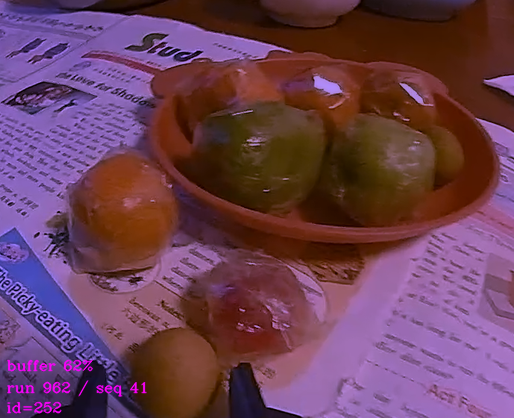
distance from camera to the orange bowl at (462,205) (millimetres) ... 170
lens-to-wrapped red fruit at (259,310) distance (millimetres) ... 129
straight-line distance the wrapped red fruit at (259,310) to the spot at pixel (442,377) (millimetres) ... 69
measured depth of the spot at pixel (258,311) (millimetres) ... 129
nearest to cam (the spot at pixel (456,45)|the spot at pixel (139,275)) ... spot at pixel (139,275)
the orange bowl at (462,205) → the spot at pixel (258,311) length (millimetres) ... 97
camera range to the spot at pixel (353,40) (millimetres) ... 351
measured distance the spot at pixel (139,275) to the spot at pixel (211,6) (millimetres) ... 322
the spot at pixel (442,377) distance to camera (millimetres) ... 138
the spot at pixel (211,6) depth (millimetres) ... 402
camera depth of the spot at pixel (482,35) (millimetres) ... 406
